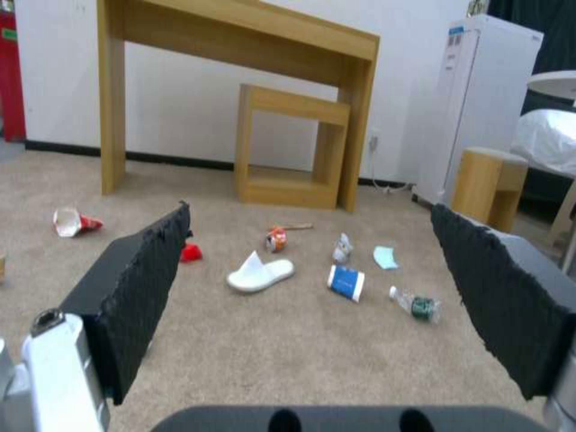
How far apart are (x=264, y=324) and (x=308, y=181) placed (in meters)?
1.132

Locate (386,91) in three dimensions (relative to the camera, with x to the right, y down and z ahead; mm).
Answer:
(806, -766, 2365)

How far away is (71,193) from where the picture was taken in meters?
1.321

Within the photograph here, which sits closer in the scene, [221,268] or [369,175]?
[221,268]

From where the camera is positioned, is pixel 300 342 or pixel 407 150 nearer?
pixel 300 342

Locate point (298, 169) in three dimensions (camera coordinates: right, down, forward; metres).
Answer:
(0.079, -0.270, 2.280)

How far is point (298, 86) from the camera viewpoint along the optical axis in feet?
7.089

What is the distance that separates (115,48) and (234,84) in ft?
2.611

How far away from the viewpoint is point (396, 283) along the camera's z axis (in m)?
1.133

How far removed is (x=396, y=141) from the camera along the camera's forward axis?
98.50 inches

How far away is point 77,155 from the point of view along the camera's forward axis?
5.946 ft

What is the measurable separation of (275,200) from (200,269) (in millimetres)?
731

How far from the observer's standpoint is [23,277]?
79.7 cm

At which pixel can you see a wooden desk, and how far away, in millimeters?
(240, 37), 1650 millimeters

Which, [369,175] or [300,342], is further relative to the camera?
[369,175]

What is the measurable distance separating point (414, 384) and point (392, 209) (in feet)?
4.574

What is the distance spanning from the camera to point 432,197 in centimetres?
213.1

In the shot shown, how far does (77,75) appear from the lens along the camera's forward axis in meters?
1.746
